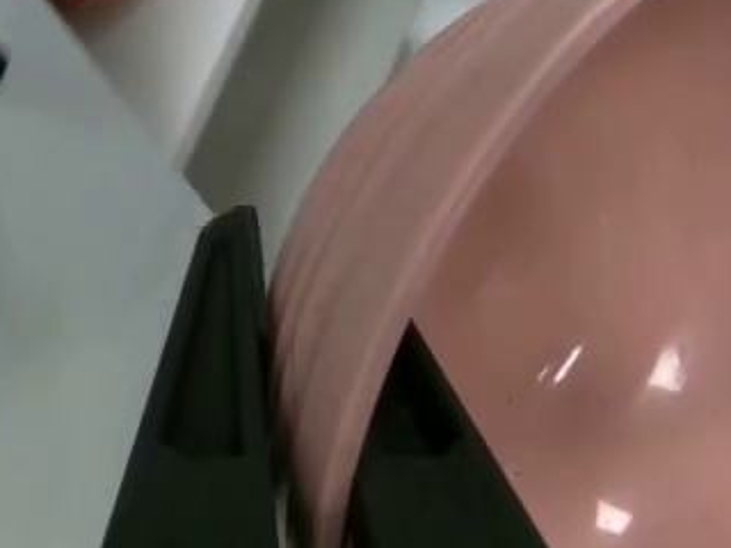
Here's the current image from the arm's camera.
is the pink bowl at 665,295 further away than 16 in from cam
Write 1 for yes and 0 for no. 0
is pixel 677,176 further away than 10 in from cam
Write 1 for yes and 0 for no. 0
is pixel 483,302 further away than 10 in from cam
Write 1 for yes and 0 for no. 0
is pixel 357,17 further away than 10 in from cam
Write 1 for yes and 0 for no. 1
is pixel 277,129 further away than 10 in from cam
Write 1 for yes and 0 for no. 1
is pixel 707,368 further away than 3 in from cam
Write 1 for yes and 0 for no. 1
